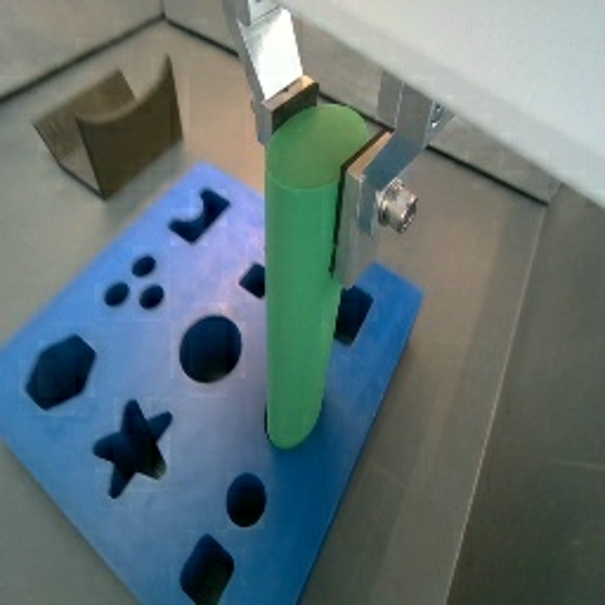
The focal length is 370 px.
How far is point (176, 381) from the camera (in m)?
0.243
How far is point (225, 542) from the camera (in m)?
0.197
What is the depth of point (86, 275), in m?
0.284
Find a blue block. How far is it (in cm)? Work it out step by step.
Position in the image: (135, 398)
Opposite edges: (49, 308), (346, 483)
Span in the image = √((346 − 49)² + (483 − 308)²) = 345 px
Real span ≈ 22.8 cm
Distance from the camera = focal length × real span / span in the image = 370 × 22.8 / 345 = 24.5 cm
